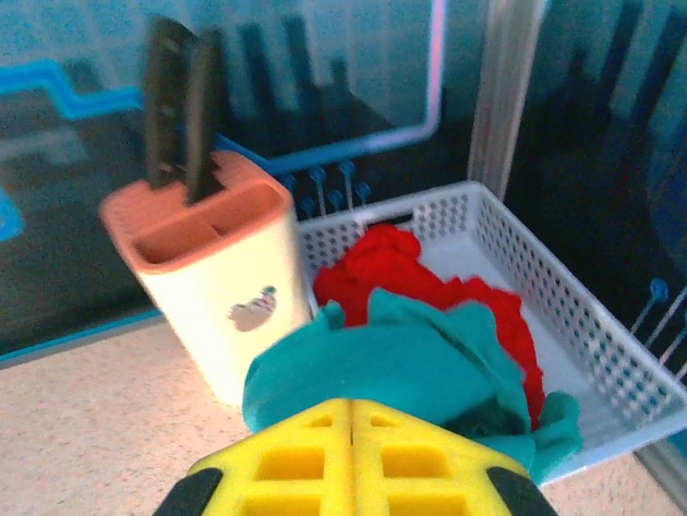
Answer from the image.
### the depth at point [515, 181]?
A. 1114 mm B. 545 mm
B. 545 mm

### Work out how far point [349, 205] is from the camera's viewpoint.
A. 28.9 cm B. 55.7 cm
B. 55.7 cm

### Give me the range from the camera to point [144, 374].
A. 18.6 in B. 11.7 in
A. 18.6 in

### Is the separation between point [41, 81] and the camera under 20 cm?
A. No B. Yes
A. No

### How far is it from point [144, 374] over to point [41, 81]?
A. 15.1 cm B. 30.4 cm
B. 30.4 cm

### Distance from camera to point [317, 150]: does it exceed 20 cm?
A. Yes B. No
A. Yes

